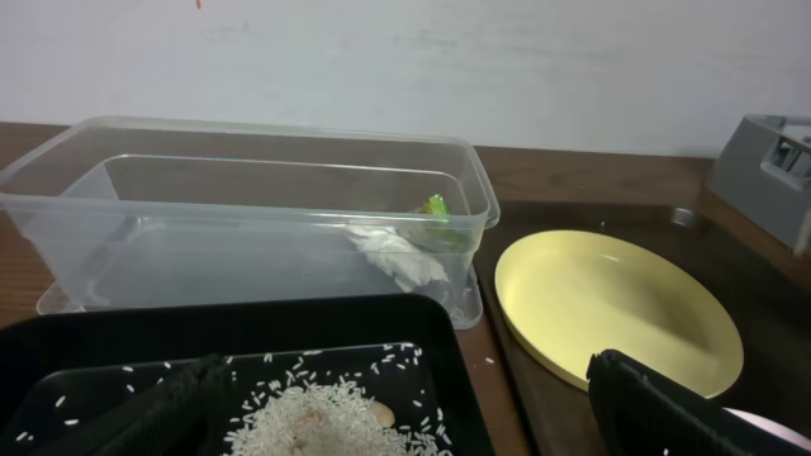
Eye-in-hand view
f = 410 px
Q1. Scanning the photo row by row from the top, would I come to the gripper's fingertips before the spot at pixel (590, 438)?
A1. Yes.

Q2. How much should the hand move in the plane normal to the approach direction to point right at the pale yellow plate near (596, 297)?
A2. Move 0.161 metres to the right and 0.135 metres down.

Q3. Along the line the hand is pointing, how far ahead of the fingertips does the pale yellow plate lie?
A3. 0.219 metres forward.

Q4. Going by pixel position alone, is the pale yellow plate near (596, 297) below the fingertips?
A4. No.

